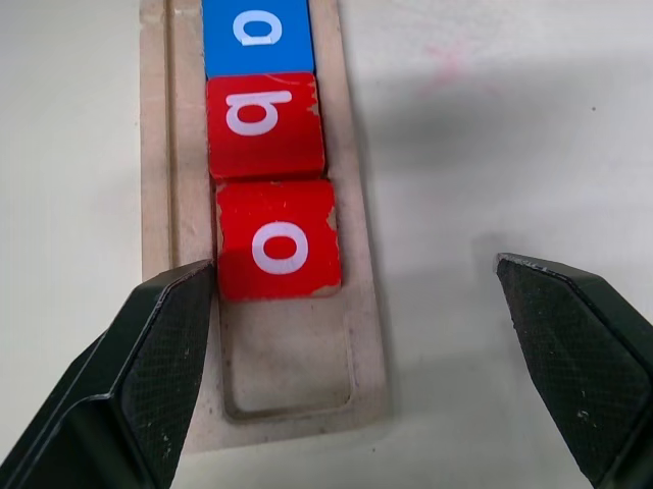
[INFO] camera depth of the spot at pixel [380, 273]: 11 cm.
